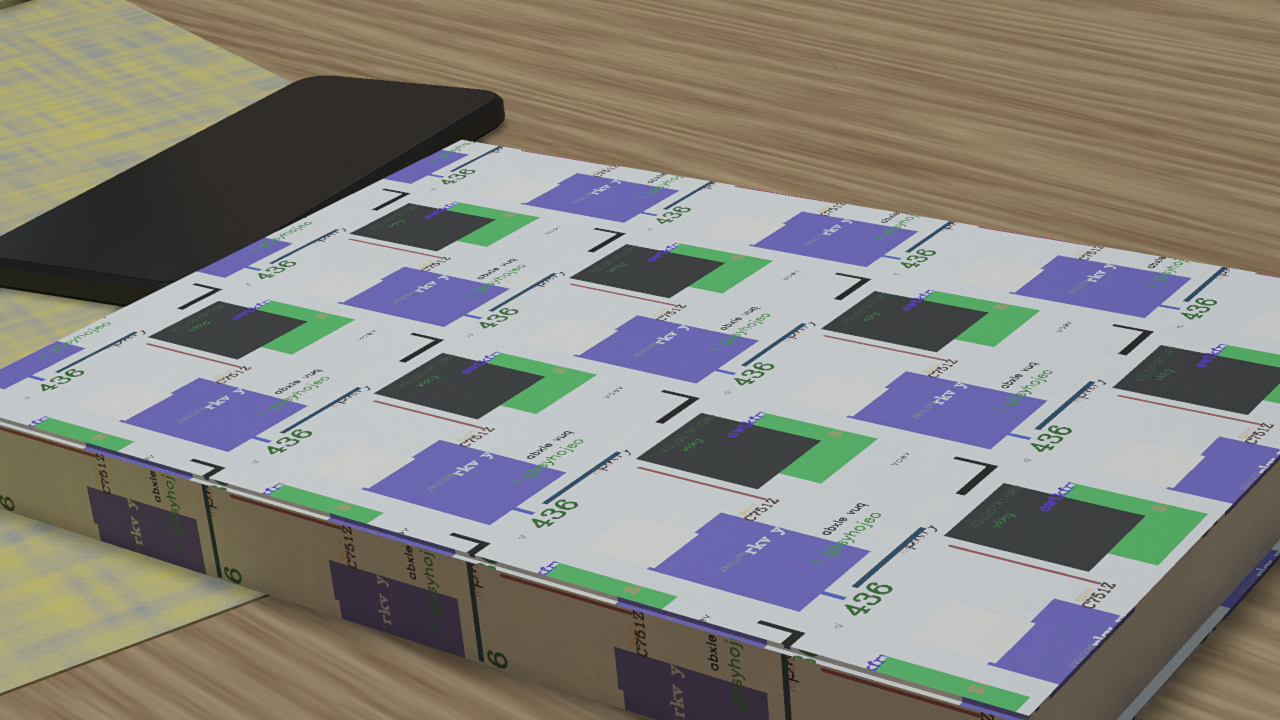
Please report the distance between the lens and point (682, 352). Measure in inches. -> 19.2 inches
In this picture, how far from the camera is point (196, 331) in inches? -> 20.5 inches
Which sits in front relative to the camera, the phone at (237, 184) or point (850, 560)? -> point (850, 560)
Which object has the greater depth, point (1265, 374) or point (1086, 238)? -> point (1086, 238)
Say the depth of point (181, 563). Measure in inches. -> 18.5 inches
